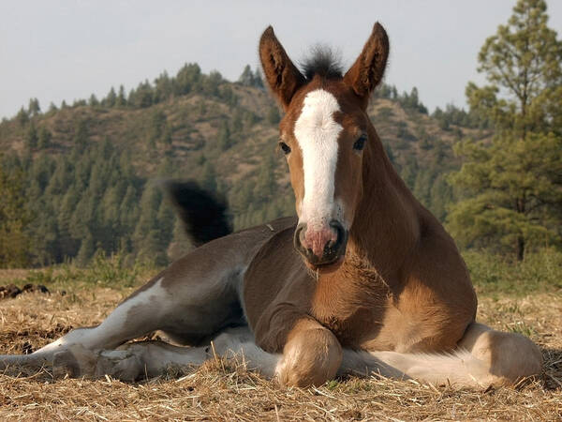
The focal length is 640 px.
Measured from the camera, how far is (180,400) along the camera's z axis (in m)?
3.11

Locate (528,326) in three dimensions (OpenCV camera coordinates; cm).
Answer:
(224, 105, 575)

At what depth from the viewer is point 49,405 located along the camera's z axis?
308 cm

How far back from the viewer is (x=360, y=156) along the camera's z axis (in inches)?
138

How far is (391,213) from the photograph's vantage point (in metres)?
3.81

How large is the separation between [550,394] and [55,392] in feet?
8.48

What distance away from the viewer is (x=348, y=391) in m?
3.37

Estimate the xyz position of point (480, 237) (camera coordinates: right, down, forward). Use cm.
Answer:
(923, 124, 2950)

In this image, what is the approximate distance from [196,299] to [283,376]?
5.62 feet

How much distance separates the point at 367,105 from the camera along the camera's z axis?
3.85 meters

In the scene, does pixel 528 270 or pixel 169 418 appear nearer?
pixel 169 418

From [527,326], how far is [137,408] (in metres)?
3.99

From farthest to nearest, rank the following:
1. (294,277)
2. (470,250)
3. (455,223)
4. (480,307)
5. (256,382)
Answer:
(455,223) > (470,250) > (480,307) > (294,277) > (256,382)

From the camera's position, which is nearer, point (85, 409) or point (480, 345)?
point (85, 409)

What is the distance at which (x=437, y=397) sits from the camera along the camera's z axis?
3.24 m

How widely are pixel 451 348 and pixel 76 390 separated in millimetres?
2154

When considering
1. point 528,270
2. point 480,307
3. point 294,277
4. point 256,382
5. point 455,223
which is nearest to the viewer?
point 256,382

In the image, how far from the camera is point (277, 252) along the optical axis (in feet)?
16.9

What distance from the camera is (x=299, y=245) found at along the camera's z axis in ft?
10.1

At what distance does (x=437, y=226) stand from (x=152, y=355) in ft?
6.82

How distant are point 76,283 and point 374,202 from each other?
24.2 ft

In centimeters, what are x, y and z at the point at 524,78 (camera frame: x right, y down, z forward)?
(1120, -611, 2931)
